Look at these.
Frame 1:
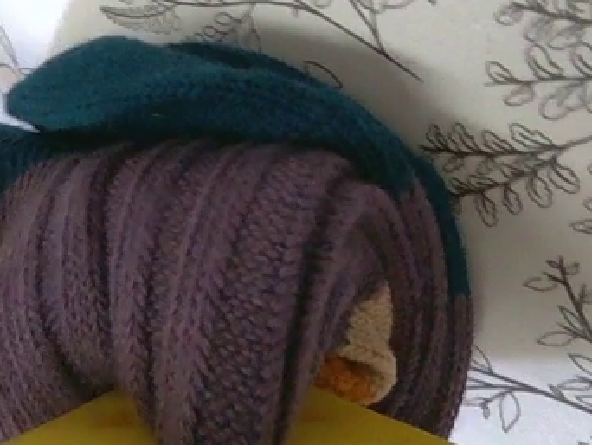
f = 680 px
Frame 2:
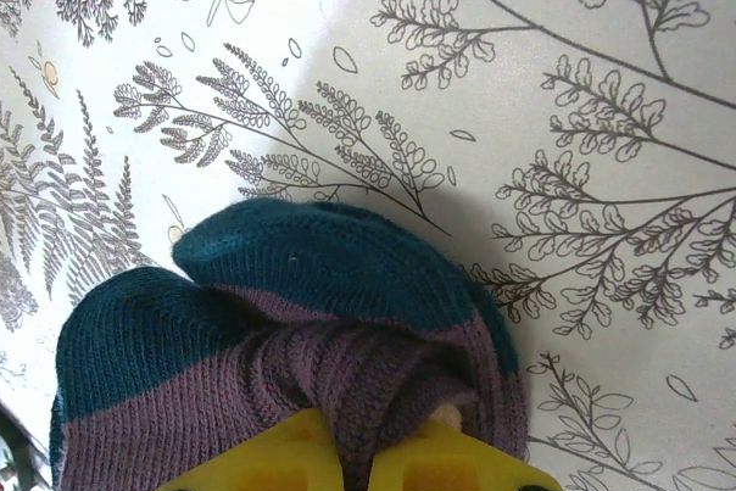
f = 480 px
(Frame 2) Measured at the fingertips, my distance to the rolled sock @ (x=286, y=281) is 34 millimeters.
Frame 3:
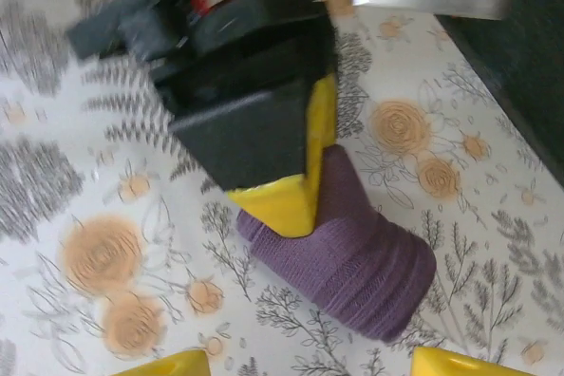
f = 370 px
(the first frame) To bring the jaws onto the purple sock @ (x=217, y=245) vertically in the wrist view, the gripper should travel 32 millimeters up.
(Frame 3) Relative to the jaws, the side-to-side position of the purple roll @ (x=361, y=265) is 22 millimeters right.
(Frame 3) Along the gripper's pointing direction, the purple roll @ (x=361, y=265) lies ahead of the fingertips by 65 millimeters.
